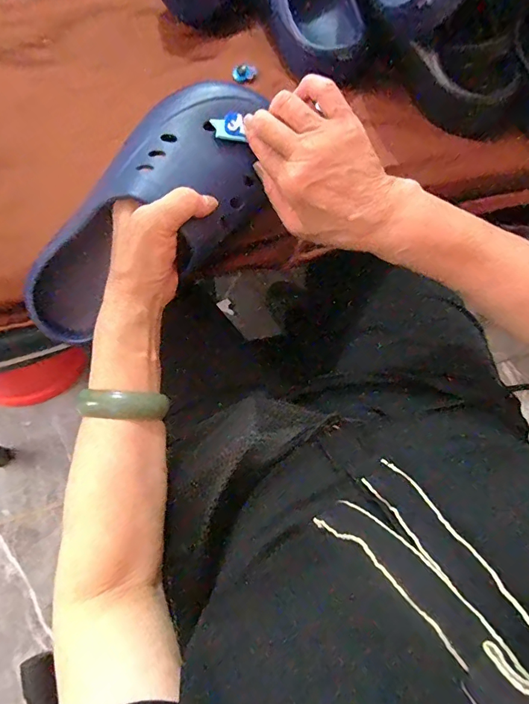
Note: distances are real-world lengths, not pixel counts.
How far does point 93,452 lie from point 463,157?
1.455 ft

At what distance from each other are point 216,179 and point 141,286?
0.11 metres

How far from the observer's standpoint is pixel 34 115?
16.89 inches

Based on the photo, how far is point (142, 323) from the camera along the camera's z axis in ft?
1.02

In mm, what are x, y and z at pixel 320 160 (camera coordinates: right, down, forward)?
(37, -128, 285)

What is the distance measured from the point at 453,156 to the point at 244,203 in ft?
0.79

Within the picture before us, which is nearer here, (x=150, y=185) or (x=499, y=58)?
(x=150, y=185)

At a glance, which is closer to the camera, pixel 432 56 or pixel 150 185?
pixel 150 185

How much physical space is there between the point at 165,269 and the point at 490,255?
0.777 ft

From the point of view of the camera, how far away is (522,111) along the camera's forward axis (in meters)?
0.43

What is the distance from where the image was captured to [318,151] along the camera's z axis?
28.5 cm

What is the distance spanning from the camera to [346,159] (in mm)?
291

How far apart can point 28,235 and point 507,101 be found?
488 millimetres

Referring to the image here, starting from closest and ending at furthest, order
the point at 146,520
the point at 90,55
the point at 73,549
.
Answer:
the point at 73,549 < the point at 146,520 < the point at 90,55

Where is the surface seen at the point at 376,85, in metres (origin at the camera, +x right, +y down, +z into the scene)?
(0.116, -0.275, 0.441)

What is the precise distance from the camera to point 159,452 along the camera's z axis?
0.32 meters

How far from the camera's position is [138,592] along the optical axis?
268mm

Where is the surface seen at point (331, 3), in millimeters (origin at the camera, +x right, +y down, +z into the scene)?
(71, -369, 451)

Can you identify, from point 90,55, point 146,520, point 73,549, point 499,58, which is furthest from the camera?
point 90,55

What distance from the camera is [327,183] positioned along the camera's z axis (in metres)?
0.29

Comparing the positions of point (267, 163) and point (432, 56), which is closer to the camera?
point (267, 163)

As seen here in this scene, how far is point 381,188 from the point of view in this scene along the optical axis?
0.30 metres

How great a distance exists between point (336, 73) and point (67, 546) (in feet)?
1.60
